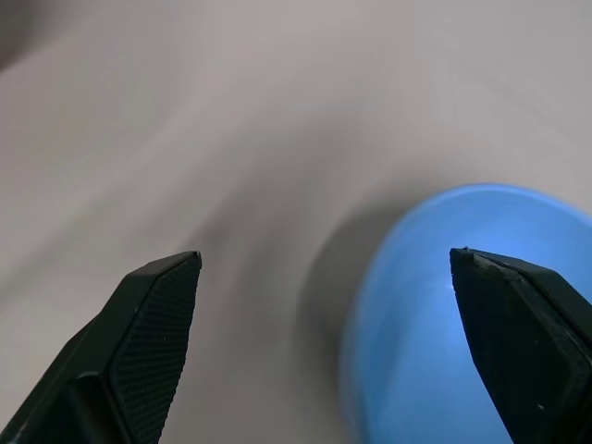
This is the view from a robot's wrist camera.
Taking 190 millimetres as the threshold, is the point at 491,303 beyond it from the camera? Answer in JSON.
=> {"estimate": false}
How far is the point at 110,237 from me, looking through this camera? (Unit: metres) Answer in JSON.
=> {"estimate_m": 0.146}
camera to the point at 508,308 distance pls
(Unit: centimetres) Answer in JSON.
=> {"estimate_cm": 7.4}
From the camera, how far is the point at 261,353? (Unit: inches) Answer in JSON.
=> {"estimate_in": 5.5}
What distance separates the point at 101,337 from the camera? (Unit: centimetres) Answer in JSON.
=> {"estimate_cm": 6.2}
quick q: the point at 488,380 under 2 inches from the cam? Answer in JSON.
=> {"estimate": false}
